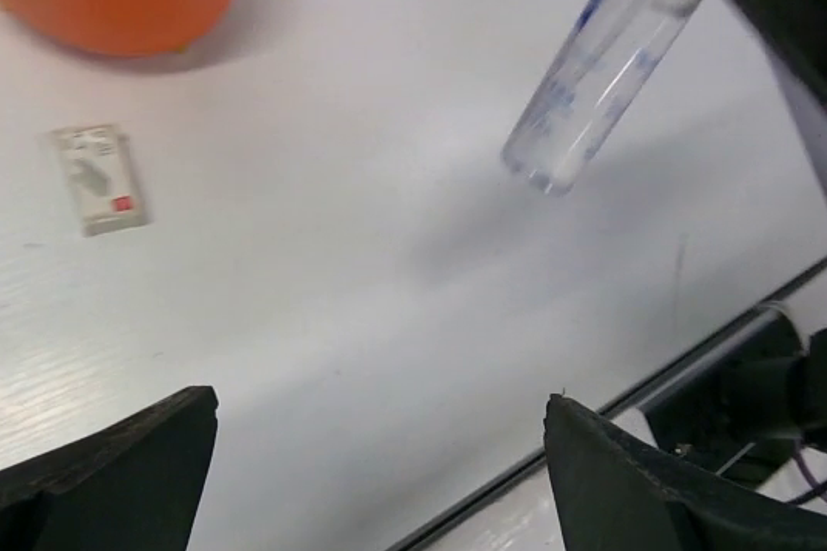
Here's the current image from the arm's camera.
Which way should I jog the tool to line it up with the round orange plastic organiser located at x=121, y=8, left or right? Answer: Left.
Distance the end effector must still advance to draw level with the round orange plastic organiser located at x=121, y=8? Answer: About 8.5 inches.
